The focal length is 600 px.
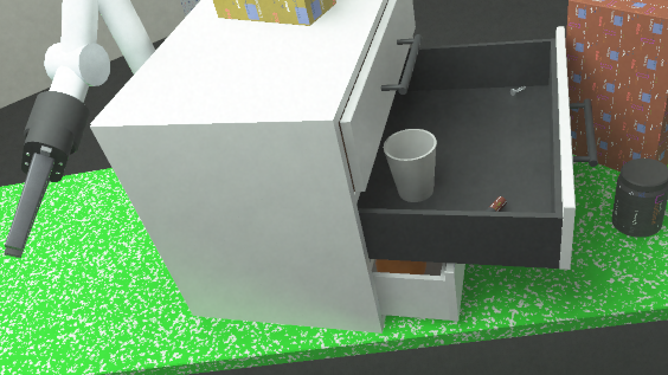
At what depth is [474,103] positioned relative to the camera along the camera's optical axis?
1.046 m

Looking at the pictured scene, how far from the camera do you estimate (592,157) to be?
799 mm

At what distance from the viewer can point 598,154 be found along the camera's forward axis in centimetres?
106.2

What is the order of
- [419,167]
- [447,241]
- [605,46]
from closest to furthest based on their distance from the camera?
[447,241]
[419,167]
[605,46]

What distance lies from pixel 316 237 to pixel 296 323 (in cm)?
20.7

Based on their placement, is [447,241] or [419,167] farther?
[419,167]

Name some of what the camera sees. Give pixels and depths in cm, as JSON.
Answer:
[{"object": "cup", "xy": [412, 170], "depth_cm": 83.5}, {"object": "jar", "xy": [641, 198], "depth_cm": 87.8}]

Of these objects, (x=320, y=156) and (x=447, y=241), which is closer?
(x=320, y=156)

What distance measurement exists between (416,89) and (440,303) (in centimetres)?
43.4

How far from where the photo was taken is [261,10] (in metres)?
0.871

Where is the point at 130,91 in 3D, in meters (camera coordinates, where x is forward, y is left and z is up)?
(0.797, 0.270, 0.127)

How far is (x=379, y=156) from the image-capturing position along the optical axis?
3.225 ft

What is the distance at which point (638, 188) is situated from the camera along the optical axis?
34.36 inches

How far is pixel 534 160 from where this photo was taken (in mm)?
903

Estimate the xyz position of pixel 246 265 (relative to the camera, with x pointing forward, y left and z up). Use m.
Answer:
(0.856, 0.124, -0.112)

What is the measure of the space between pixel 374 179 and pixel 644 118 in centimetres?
43.2

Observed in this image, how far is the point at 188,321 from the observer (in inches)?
38.38

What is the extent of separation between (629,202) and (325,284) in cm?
46.2
